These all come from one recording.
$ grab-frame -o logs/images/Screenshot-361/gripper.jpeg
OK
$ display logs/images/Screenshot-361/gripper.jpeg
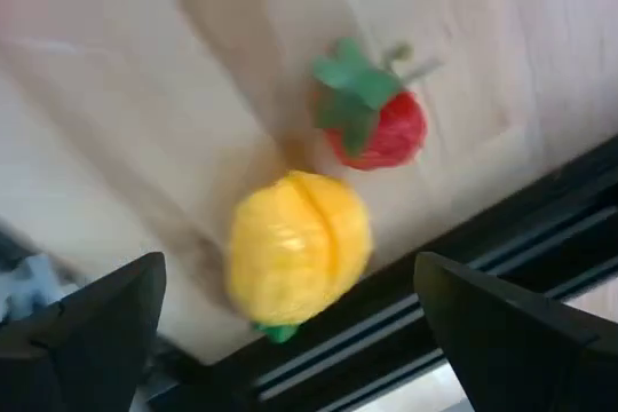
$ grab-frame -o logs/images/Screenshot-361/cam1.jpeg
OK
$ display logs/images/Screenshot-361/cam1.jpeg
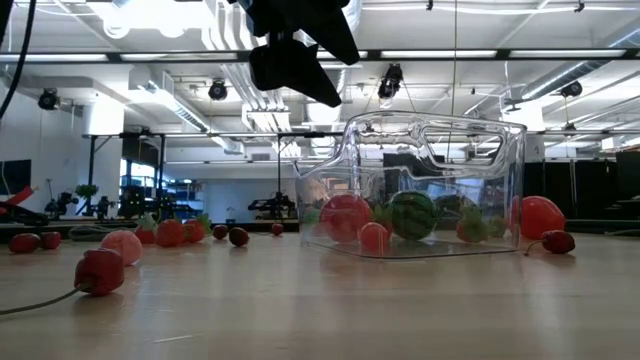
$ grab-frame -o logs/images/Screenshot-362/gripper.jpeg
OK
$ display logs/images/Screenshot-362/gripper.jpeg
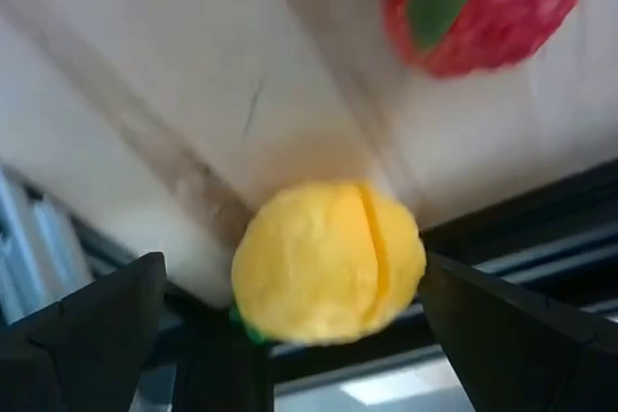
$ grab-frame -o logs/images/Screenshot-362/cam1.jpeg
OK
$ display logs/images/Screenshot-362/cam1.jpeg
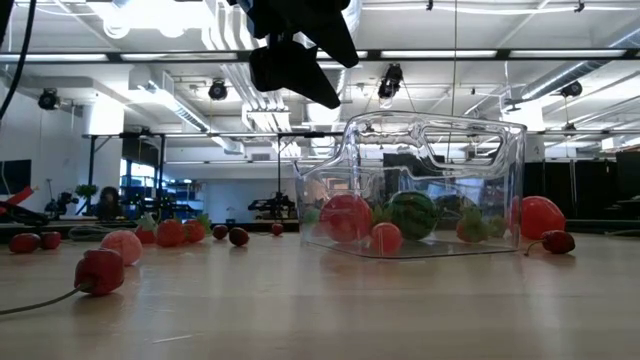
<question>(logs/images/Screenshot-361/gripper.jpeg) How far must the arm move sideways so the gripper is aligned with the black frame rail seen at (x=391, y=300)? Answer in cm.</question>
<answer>Right by 4.7 cm</answer>
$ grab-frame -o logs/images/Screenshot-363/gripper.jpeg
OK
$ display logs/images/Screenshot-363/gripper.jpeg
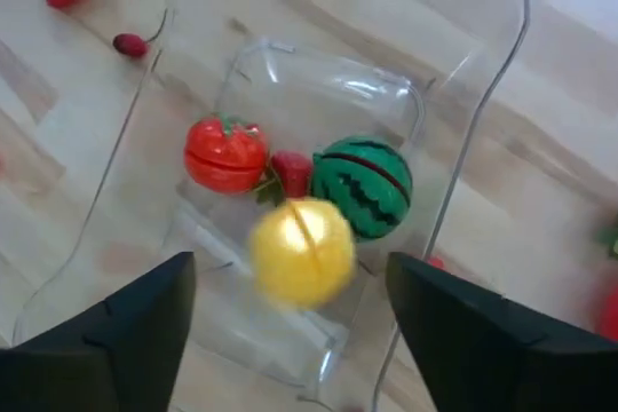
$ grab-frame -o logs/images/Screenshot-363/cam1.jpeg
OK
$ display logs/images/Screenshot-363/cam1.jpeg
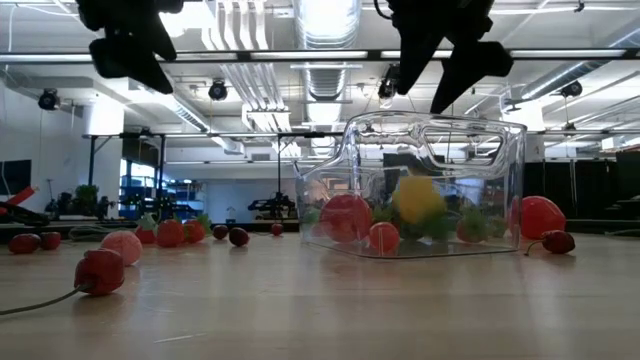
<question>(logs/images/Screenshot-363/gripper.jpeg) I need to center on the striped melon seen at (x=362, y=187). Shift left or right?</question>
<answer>Right</answer>
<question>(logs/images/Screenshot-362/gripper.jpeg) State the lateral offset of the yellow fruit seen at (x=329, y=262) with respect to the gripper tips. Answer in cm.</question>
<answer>Right by 0.6 cm</answer>
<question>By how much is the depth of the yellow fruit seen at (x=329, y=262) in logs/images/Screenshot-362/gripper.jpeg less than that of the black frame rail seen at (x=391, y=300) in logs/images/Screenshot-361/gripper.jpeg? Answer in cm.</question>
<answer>7.4 cm</answer>
